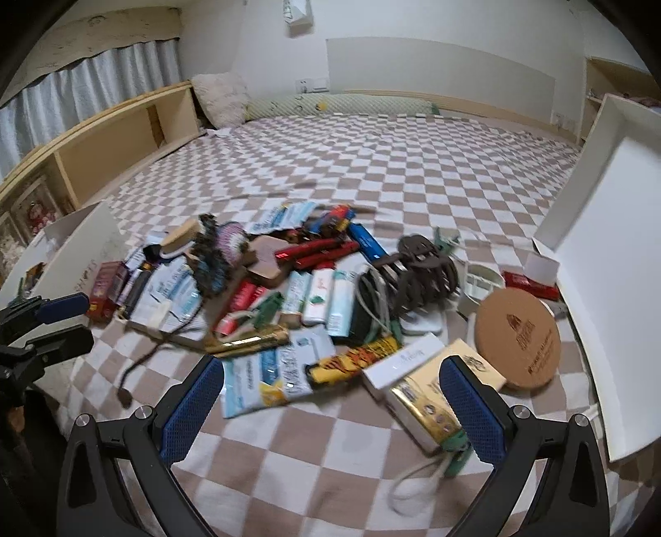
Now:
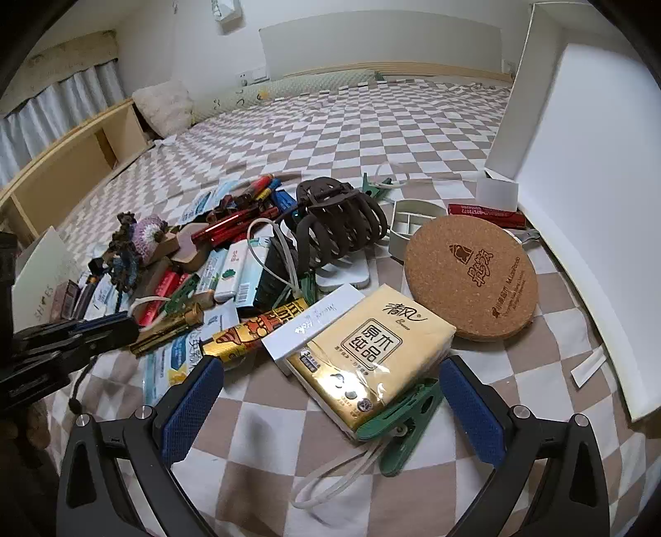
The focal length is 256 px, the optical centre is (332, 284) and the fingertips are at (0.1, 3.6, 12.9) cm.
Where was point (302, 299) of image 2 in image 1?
[393, 339]
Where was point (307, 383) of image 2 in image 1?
[405, 409]
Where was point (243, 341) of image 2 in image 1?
[348, 370]
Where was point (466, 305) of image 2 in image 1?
[512, 363]
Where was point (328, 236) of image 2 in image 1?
[420, 291]
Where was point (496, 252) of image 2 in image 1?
[537, 324]
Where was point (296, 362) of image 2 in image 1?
[398, 393]
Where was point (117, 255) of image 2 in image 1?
[201, 259]
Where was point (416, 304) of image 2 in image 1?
[481, 358]
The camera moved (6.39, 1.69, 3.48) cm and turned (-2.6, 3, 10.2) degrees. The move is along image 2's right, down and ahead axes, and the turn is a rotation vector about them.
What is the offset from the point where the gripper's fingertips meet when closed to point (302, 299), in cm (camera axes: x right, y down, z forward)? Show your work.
In image 1: (393, 339)
Lens distortion: small
With the camera's turn undone = (393, 339) rotated by (2.6, -3, -10.2) degrees = (386, 316)
Shift in x = 386 - 302 = 84 px
Pixels from centre = 386 - 332 = 54 px
Depth = (focal length · move right - pixels from centre · move ahead) / shift = (256 · 6.39 - 54 · 3.48) / 84 = (1635.84 - 187.92) / 84 = 1447.92 / 84 = 17.2 cm
Right of the camera = (x - centre x) · depth / focal length = (302 - 332) · 17.2 / 256 = -2.0 cm
Down from the camera = (y - centre y) · depth / focal length = (299 - 284) · 17.2 / 256 = 1.0 cm
Offset = (right, down, depth) - fingertips = (-2.0, 1.0, 17.2) - (0.1, 3.6, 12.9) = (-2.1, -2.6, 4.3) cm
Between the fingers? no
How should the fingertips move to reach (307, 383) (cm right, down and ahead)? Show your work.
In image 1: (405, 409)
Lens distortion: too large to triangulate
Depth ≈ 11.6 cm
Right of the camera ≈ -1.2 cm
Down from the camera ≈ 4.8 cm
Offset = (right, down, depth) - fingertips = (-1.2, 4.8, 11.6) - (0.1, 3.6, 12.9) = (-1.3, 1.2, -1.3) cm
Between the fingers? yes
